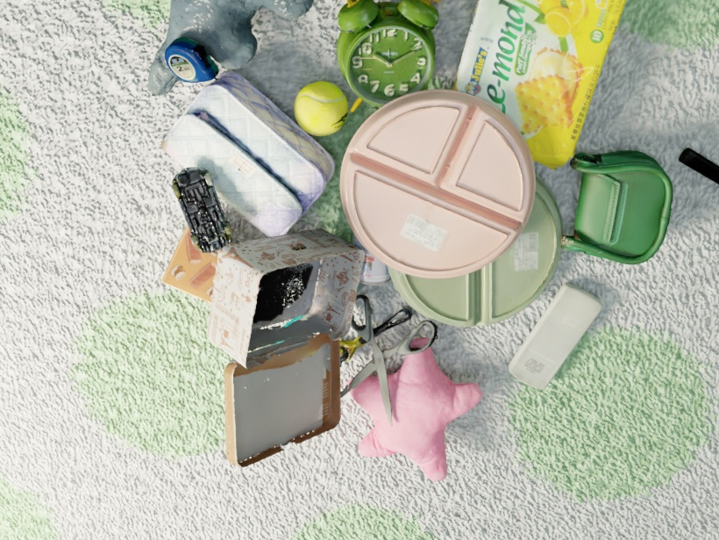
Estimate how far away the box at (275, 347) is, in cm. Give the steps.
Endpoints: (293, 233), (269, 456)
True size ≈ 27.6 cm
Apparent size = √((293 - 269)² + (456 - 233)²) = 224 px
Focal length ≈ 800 px
Distance from the camera = focal length · true size / apparent size = 800 · 27.6 / 224 = 98.6 cm
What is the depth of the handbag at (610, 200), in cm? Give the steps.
Endpoints: (622, 150), (622, 263)
True size ≈ 13.6 cm
Apparent size = 263 - 150 = 113 px
Distance from the camera = focal length · true size / apparent size = 800 · 13.6 / 113 = 96.3 cm
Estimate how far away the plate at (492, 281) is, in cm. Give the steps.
Endpoints: (405, 301), (558, 208)
True size ≈ 22.3 cm
Apparent size = √((558 - 405)² + (301 - 208)²) = 179 px
Distance from the camera = focal length · true size / apparent size = 800 · 22.3 / 179 = 99.7 cm
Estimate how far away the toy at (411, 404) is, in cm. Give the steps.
Endpoints: (430, 347), (380, 457)
True size ≈ 16.1 cm
Apparent size = √((430 - 380)² + (457 - 347)²) = 121 px
Distance from the camera = focal length · true size / apparent size = 800 · 16.1 / 121 = 106.4 cm
